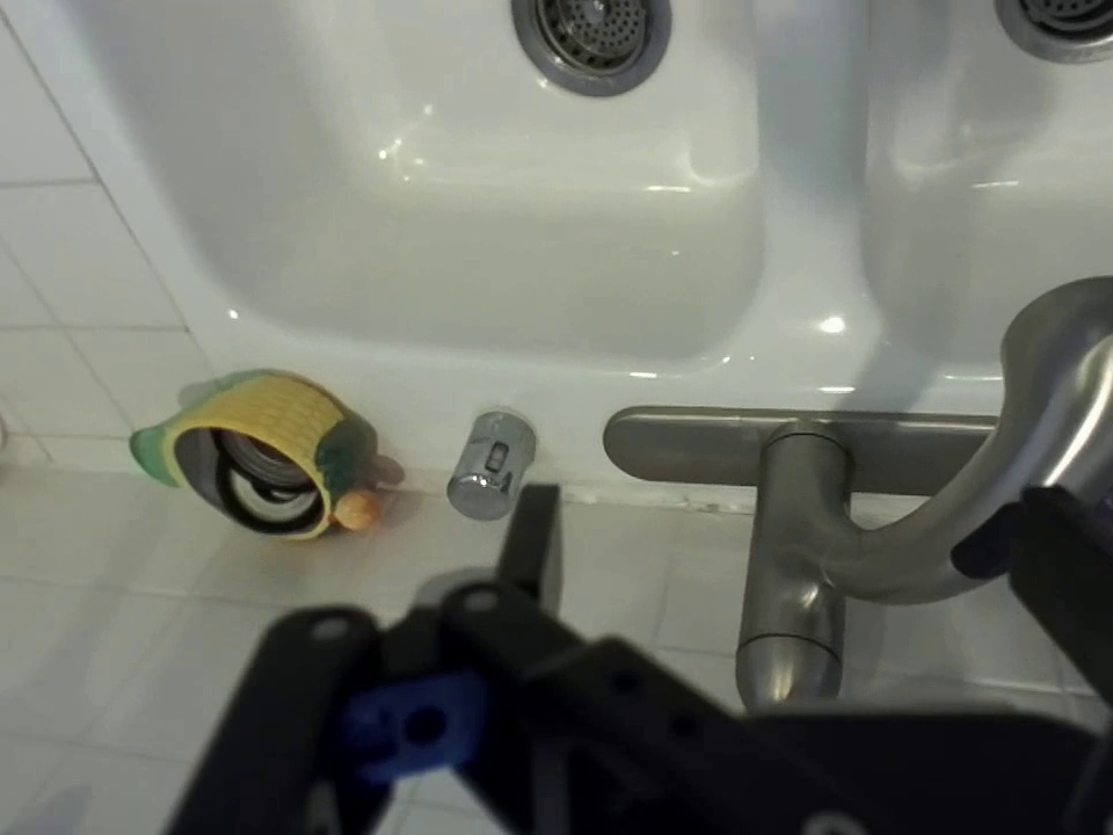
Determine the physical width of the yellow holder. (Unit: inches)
around 5.4 inches
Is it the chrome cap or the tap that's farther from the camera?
the chrome cap
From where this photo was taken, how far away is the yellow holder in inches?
around 20.9 inches
